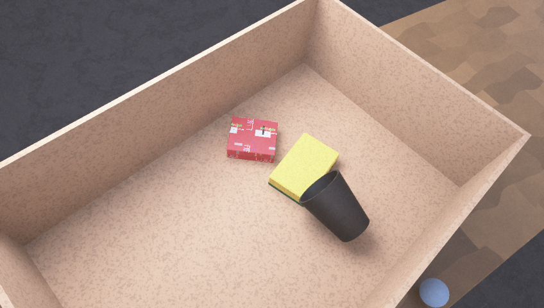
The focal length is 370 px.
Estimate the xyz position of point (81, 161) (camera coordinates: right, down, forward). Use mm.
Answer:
(-254, 10, 492)

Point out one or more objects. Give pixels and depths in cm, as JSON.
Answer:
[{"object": "sponge", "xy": [302, 167], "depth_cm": 61.0}, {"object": "ball", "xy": [433, 292], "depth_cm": 51.7}, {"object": "box", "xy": [252, 139], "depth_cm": 62.8}, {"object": "cup", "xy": [335, 206], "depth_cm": 52.2}]

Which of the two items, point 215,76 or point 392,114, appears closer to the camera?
point 215,76

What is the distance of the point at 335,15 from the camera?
2.095 feet

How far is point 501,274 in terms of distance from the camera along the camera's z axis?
4.356 ft

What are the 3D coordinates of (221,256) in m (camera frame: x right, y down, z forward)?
(-0.075, 0.151, 0.548)

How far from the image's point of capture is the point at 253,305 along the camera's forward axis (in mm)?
517

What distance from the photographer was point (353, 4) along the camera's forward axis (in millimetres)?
2055

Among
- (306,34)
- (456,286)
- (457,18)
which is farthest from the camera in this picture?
(457,18)

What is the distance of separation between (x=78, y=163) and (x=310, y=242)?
35.0cm

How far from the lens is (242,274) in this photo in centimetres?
53.7

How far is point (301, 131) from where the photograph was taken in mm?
681

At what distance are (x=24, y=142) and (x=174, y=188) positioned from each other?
1.133 m

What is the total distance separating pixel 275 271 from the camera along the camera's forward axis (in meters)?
0.544

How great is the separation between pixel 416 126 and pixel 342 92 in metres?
0.163

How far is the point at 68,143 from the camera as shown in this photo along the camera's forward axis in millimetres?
454

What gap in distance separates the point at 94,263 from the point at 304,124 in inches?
16.16

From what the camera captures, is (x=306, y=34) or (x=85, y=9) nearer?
(x=306, y=34)
